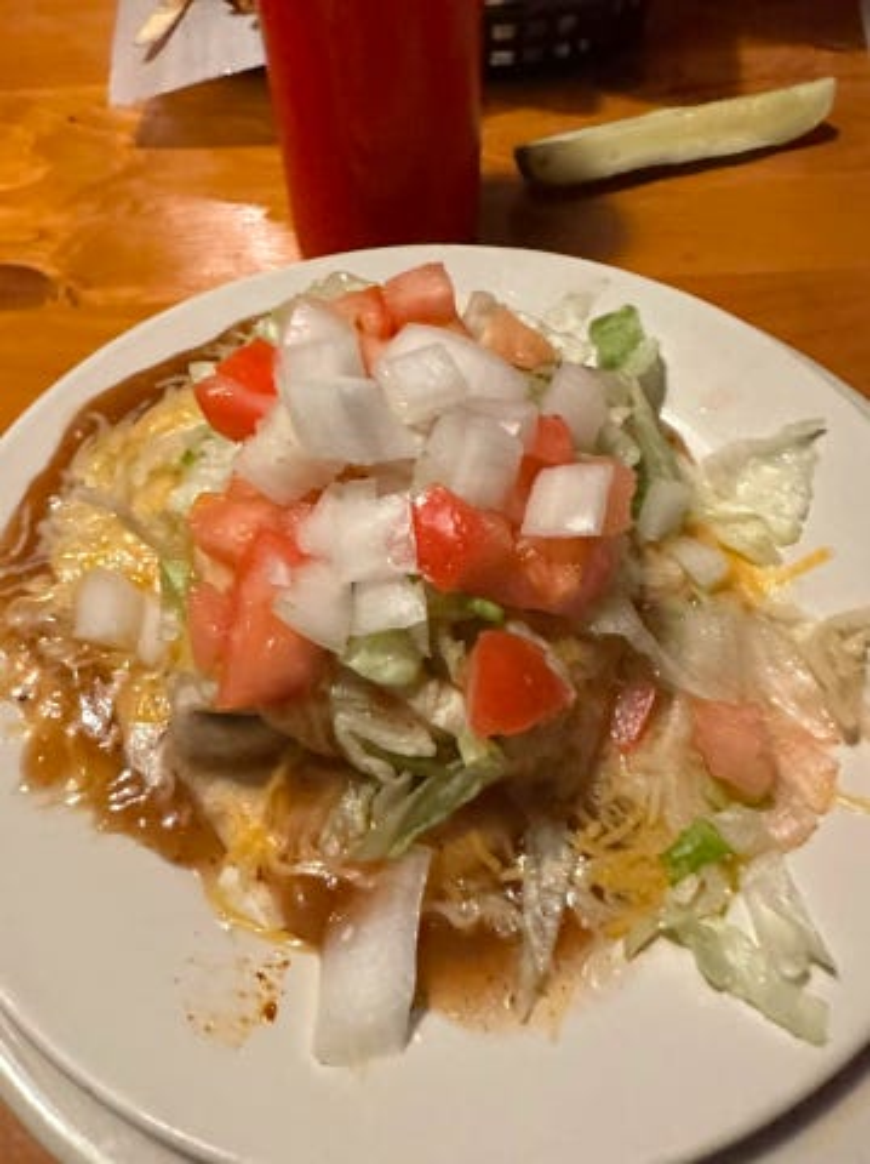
| the diced white onion near (x=371, y=966) camera range | 17.2 inches |
| the green pickle spear distance to camera | 25.8 inches |
| point (x=413, y=956) vs point (x=30, y=185) closest | point (x=413, y=956) |
| Euclidean the diced white onion near (x=371, y=966)–the green pickle spear near (x=677, y=134) | 12.6 inches |
| point (x=279, y=663) range from camera | 17.8 inches |
